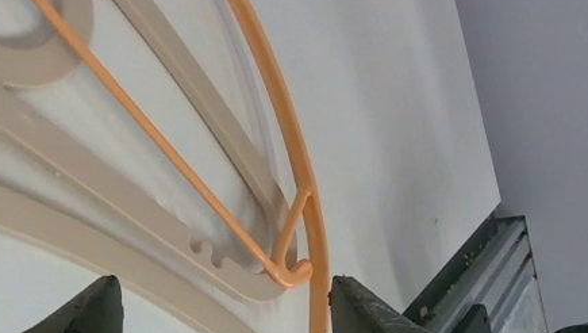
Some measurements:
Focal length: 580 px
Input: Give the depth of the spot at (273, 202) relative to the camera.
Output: 32.3cm
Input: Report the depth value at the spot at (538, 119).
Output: 70.1cm
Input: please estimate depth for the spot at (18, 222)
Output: 20.0cm
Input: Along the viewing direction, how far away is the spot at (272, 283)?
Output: 29.8cm
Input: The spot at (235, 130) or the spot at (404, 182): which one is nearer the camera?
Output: the spot at (235, 130)
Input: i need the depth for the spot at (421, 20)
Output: 57.4cm
